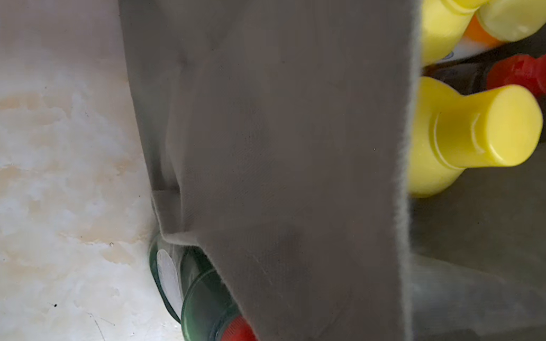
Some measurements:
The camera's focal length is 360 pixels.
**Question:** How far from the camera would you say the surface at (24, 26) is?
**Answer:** Approx. 10.9in

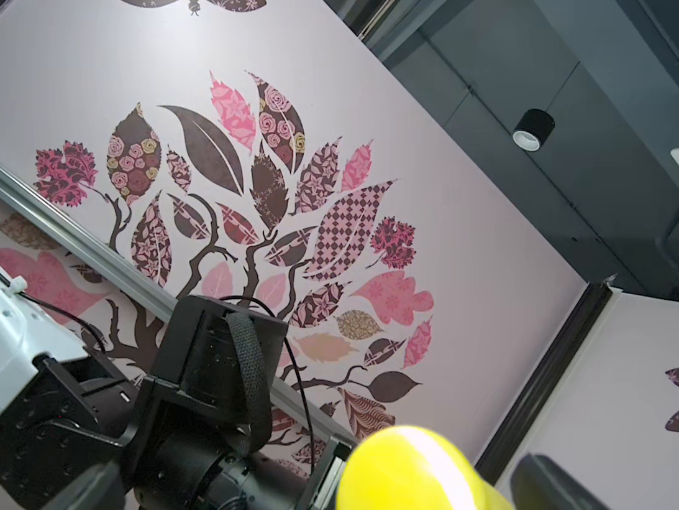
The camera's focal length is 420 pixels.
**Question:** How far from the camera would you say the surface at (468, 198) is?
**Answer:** Approx. 29.4in

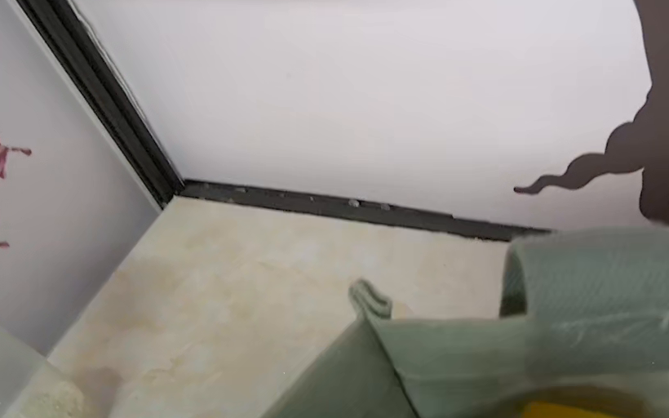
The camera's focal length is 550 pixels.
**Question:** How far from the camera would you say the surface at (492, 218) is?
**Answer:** Approx. 22.1in

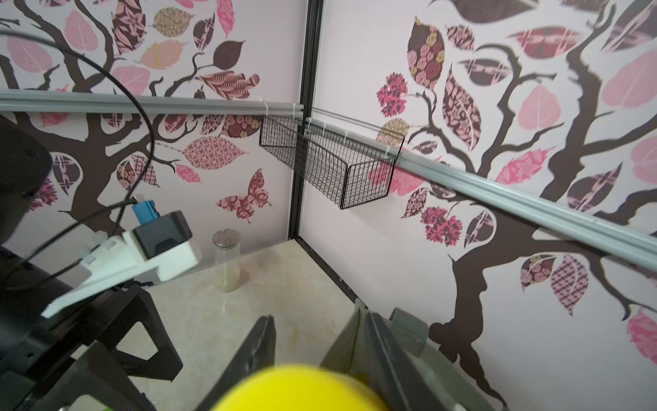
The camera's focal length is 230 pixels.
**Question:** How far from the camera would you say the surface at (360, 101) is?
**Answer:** Approx. 23.0in

